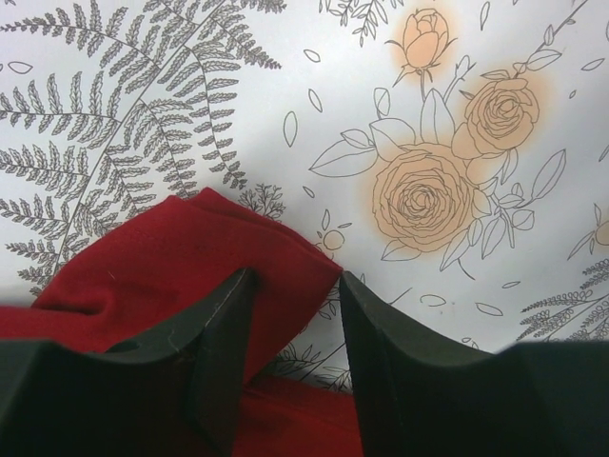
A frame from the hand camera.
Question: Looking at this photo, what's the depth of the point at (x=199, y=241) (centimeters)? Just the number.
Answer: 14.4

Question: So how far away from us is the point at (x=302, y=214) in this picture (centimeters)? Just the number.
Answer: 14.5

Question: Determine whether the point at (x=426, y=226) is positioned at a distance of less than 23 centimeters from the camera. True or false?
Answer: True

